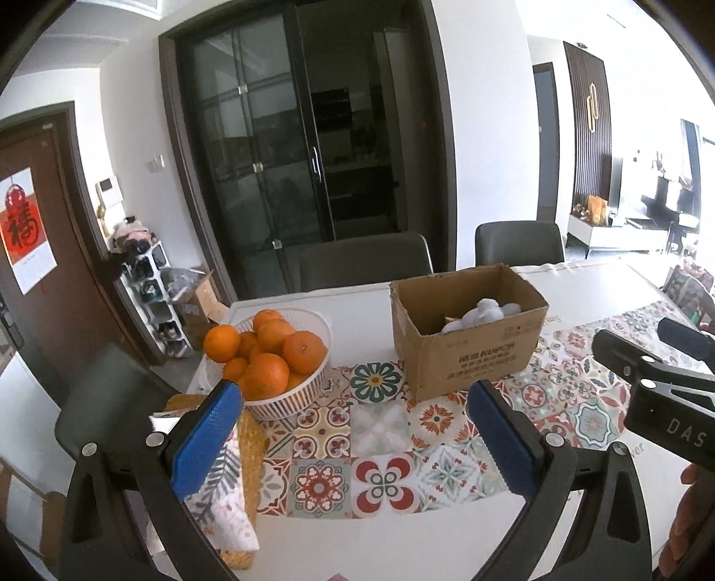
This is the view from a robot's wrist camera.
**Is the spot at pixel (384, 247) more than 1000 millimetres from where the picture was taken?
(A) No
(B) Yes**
A

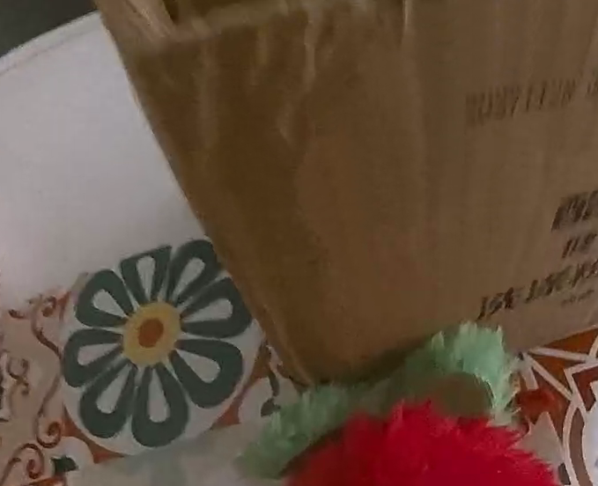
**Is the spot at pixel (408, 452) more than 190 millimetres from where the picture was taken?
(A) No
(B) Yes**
A

